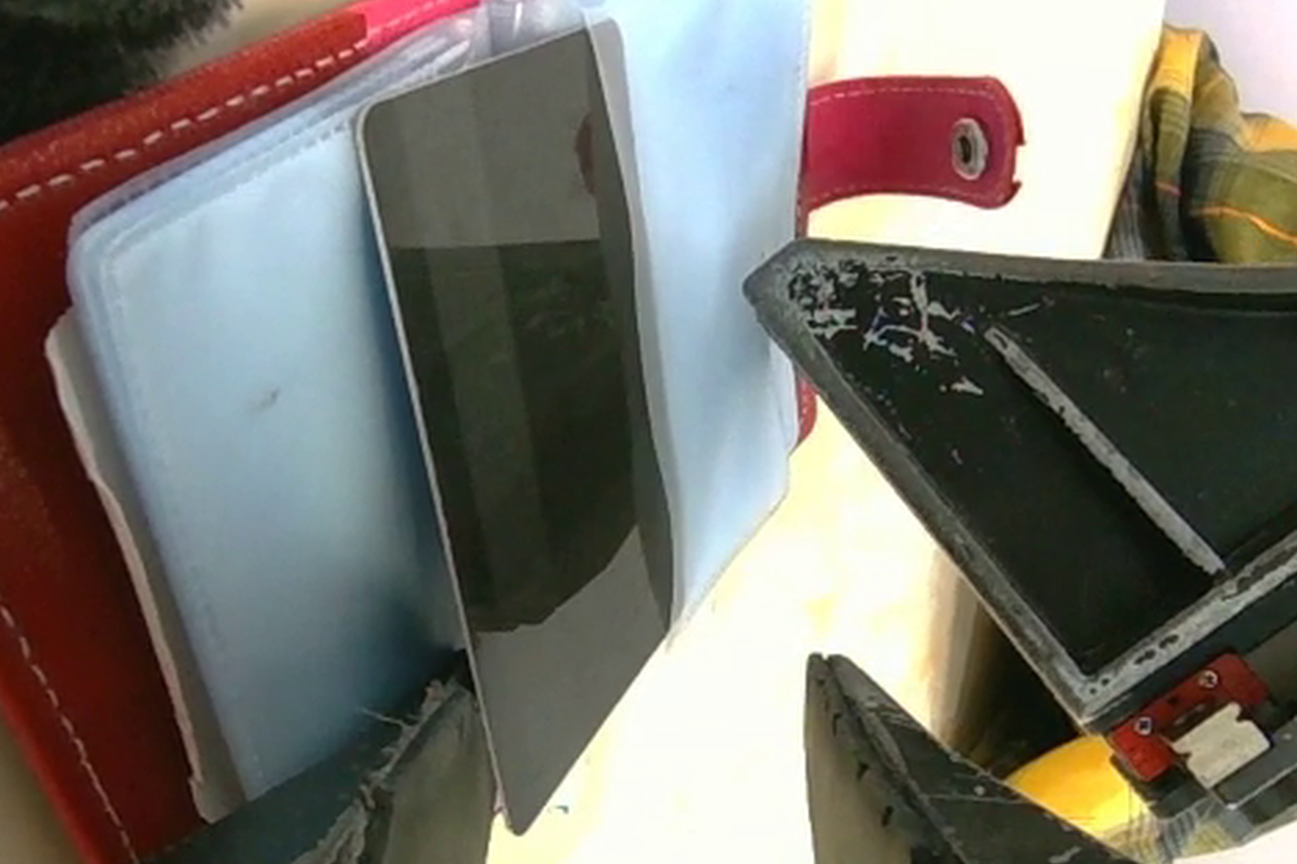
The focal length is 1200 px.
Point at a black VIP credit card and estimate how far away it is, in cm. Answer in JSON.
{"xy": [495, 153], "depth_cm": 12.2}
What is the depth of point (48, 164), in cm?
8.4
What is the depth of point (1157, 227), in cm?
49.5
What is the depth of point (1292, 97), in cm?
55.9
